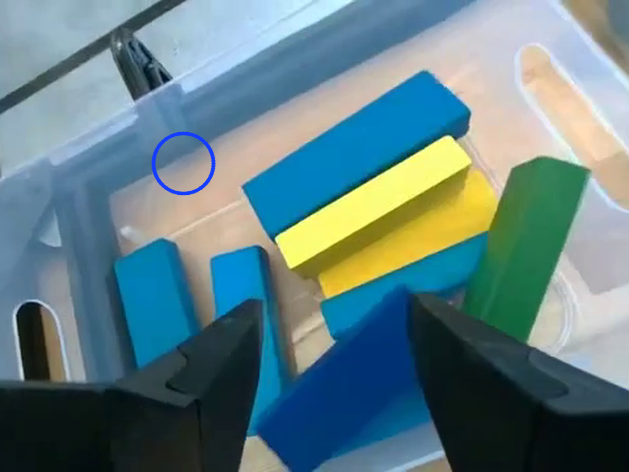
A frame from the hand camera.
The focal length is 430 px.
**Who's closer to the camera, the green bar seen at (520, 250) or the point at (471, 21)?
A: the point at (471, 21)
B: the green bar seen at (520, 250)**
B

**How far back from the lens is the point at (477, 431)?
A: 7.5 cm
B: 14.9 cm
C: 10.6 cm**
A

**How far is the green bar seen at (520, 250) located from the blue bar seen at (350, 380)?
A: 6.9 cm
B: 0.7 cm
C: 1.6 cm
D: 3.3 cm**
A

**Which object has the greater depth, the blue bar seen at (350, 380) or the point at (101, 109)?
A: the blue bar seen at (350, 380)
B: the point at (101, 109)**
B

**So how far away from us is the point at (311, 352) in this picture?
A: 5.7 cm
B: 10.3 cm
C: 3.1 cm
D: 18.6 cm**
D

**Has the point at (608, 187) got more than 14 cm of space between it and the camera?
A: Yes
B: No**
A

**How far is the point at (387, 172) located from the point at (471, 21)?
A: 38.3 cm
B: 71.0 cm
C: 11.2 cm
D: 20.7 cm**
C

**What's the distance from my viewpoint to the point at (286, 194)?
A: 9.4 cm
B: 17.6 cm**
B

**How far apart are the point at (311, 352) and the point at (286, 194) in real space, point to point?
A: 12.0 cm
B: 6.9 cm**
B

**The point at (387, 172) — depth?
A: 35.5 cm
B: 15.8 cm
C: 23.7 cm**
B

